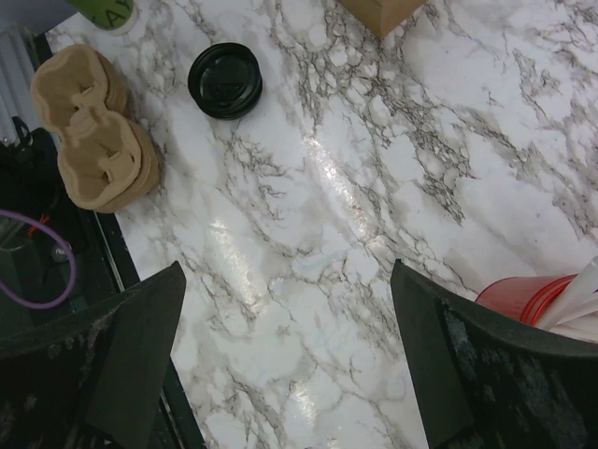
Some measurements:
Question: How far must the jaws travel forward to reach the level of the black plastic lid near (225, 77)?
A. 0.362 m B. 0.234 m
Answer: A. 0.362 m

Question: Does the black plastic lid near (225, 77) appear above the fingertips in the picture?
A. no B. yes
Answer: B. yes

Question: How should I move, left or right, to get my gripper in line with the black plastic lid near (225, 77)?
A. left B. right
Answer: A. left

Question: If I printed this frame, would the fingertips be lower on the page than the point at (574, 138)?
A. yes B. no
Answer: A. yes

